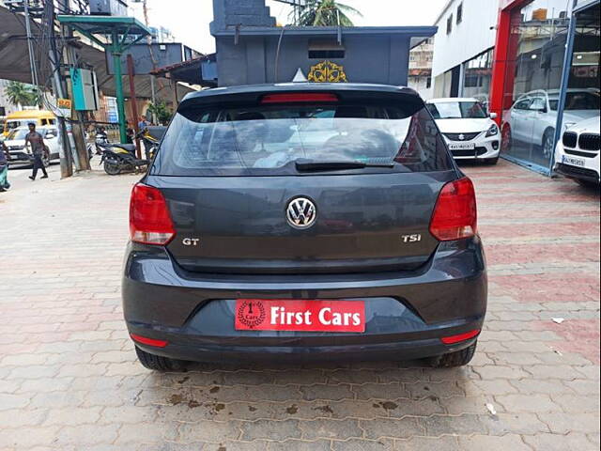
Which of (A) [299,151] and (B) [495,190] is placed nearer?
(A) [299,151]

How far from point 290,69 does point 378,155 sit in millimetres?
9340

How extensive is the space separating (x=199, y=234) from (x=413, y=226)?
37.6 inches

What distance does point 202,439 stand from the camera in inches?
84.0

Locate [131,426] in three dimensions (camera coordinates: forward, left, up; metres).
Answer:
(2.24, 0.84, -1.00)

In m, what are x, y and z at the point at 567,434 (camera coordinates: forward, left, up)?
(2.11, -1.25, -0.98)

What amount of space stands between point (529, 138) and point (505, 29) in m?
3.62

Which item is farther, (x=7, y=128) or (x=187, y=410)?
(x=7, y=128)

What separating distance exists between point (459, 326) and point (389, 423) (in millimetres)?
617

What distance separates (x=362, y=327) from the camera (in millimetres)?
1957

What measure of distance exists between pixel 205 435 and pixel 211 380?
48cm

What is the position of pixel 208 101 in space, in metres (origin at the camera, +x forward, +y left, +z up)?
(2.34, 0.48, 0.64)

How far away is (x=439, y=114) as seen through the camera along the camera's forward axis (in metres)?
11.3

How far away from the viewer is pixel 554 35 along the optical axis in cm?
949

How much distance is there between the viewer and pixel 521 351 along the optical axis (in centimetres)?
287

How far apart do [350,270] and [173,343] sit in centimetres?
88

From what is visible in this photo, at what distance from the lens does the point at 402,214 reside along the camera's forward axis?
1986 millimetres

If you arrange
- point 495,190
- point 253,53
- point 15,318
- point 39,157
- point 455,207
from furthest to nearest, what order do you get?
point 39,157, point 253,53, point 495,190, point 15,318, point 455,207

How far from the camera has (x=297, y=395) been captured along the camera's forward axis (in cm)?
246

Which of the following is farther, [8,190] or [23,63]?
[23,63]

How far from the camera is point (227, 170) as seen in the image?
208 cm

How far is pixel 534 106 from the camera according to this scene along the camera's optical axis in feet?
33.7

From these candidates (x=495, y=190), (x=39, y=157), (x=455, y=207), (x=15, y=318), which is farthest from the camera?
(x=39, y=157)
